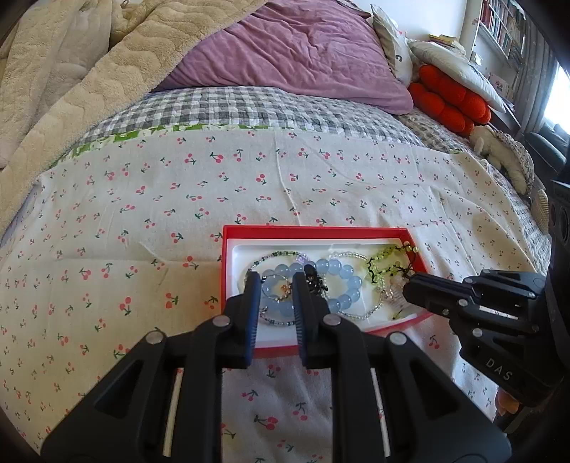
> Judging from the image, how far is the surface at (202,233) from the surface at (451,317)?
Approximately 21.9 cm.
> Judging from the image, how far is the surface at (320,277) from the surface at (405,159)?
Approximately 33.8 cm.
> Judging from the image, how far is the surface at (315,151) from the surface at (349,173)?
Approximately 6.5 cm.
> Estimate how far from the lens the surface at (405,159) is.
Approximately 35.3 cm.
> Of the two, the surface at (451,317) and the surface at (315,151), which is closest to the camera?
The surface at (451,317).
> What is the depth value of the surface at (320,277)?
Approximately 15.2 cm.
